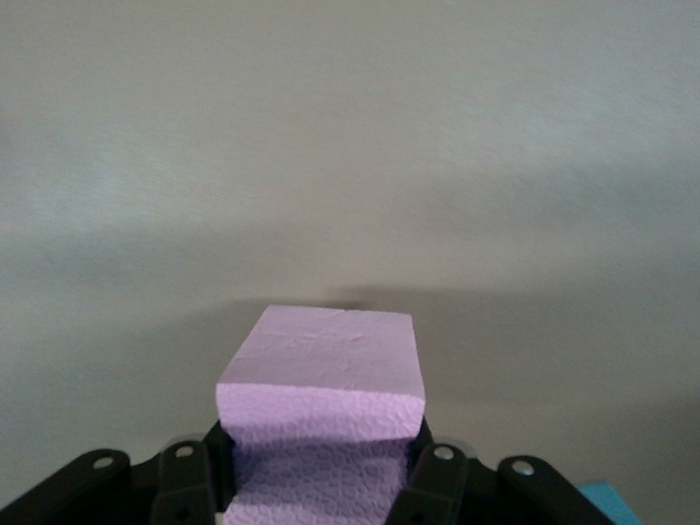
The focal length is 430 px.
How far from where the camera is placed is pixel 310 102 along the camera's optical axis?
0.21m

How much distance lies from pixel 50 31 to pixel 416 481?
25.1 cm

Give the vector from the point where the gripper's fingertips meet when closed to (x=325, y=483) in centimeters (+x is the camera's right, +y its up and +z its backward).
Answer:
(0.2, -0.4, 3.6)

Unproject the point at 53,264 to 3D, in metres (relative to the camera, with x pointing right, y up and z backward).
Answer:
(-0.159, 0.002, -0.223)

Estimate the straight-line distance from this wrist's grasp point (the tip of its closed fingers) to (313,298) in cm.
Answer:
7.7

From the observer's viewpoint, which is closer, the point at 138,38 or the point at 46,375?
the point at 138,38

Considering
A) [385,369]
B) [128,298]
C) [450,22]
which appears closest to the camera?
[385,369]

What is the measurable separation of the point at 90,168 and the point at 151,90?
0.168 ft

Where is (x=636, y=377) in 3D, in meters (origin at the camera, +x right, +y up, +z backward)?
(0.155, -0.061, -0.230)

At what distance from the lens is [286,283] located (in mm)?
224

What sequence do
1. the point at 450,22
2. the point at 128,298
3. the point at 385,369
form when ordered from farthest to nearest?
the point at 128,298 → the point at 450,22 → the point at 385,369

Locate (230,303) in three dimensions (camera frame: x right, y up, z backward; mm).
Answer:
(-66, -19, -226)

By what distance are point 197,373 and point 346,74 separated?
0.17 m

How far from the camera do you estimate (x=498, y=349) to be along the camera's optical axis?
0.23m

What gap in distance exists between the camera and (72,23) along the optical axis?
20.2 centimetres

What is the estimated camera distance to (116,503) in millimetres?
102

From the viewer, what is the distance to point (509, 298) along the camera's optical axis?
225 millimetres

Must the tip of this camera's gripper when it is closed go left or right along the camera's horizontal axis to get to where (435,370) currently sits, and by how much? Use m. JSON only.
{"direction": "right", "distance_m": 0.055}

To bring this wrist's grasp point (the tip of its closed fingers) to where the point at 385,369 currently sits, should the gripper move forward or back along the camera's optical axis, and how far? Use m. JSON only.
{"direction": "back", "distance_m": 0.034}

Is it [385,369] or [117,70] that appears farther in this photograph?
[117,70]

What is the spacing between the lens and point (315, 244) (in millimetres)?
220

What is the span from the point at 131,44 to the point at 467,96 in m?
0.17

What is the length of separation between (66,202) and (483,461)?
26.6 cm

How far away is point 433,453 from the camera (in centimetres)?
11.5

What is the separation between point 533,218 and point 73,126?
23.7 cm

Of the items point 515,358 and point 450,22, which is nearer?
point 450,22

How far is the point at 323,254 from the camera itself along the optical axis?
22.1 cm
